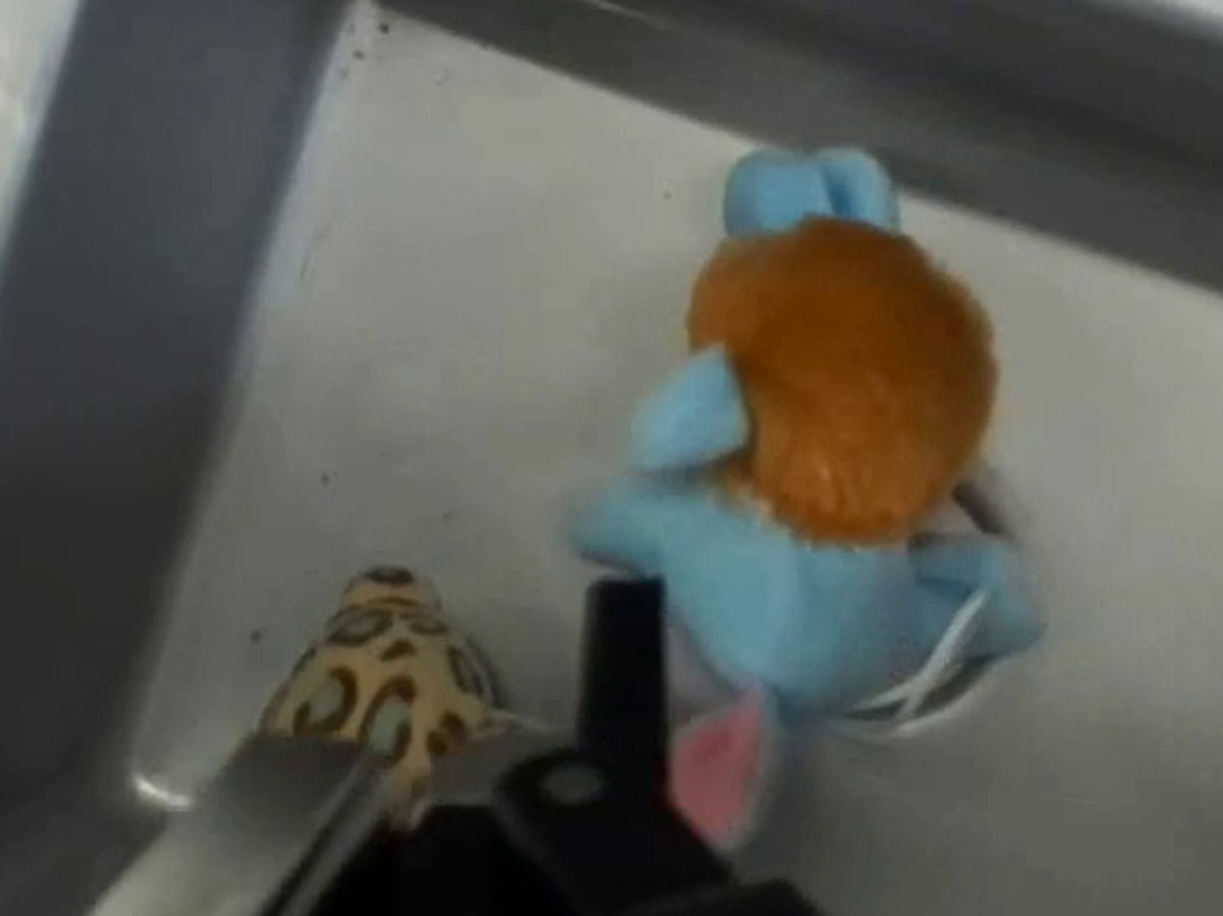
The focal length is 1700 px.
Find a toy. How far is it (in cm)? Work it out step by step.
Position in the image: (810, 433)
Edges: (592, 557), (990, 402)
Apparent span = √((990 - 592)² + (557 - 402)²) = 427 px
Real span ≈ 5.9 cm
Distance = focal length · real span / apparent span = 1700 · 5.9 / 427 = 23.5 cm
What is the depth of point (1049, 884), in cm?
26.1
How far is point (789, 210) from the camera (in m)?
0.237
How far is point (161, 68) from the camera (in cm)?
21.5
